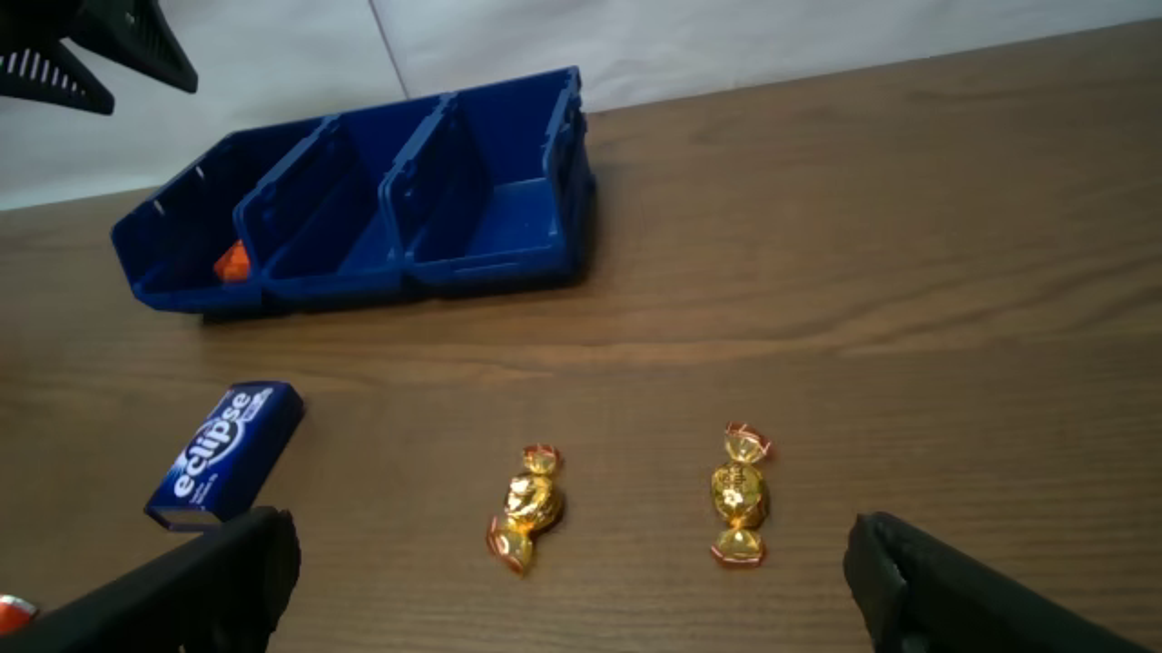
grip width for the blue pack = 1.6 inches
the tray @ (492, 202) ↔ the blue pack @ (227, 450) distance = 10.2 inches
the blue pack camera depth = 11.2 inches
